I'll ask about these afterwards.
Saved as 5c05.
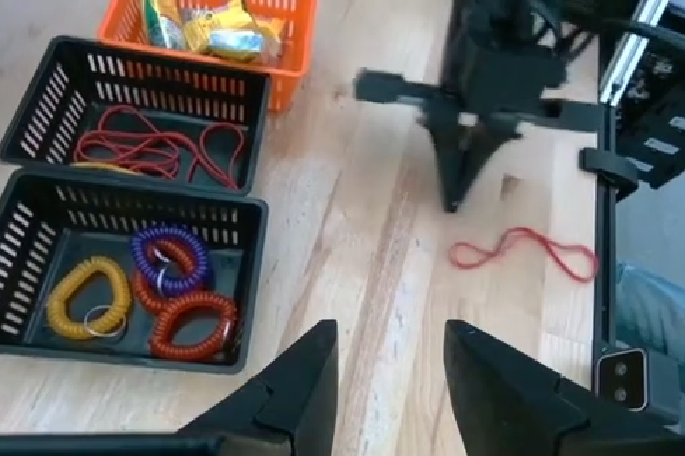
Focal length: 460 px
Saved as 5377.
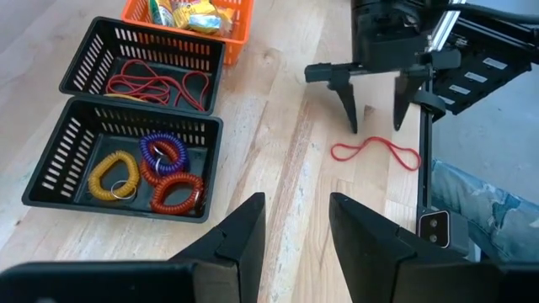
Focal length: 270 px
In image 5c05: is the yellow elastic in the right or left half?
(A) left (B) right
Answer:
(A) left
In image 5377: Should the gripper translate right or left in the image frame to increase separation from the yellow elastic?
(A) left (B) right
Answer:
(B) right
